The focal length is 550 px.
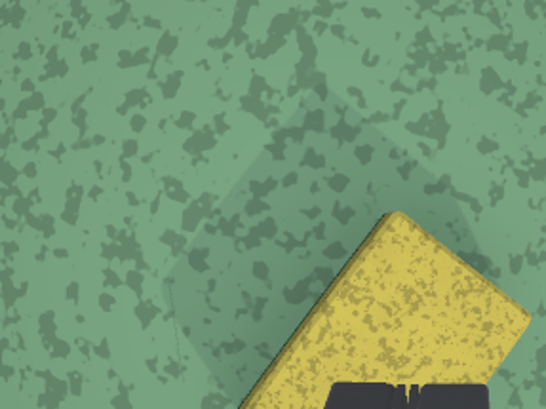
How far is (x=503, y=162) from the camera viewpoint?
8.40 inches

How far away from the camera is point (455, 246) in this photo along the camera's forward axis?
0.701ft

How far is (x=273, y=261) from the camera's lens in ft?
0.72

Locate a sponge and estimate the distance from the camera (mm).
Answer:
[381, 335], 189 mm

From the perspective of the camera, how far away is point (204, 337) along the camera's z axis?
21.9 cm

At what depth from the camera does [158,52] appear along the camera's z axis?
224 millimetres
